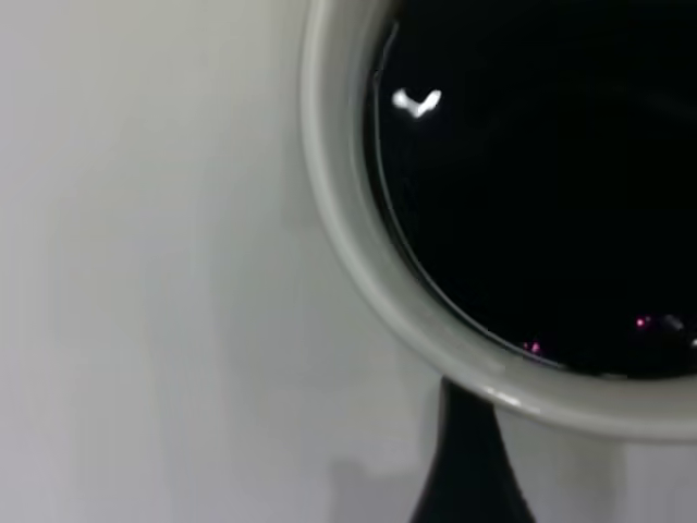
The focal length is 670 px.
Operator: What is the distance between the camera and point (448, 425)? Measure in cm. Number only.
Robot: 10.6
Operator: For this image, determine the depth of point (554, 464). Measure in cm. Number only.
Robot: 17.5
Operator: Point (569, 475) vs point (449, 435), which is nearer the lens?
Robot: point (449, 435)
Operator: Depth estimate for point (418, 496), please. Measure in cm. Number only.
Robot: 8.7
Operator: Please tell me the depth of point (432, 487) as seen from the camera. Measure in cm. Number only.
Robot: 9.0
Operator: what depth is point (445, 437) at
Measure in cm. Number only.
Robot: 10.3
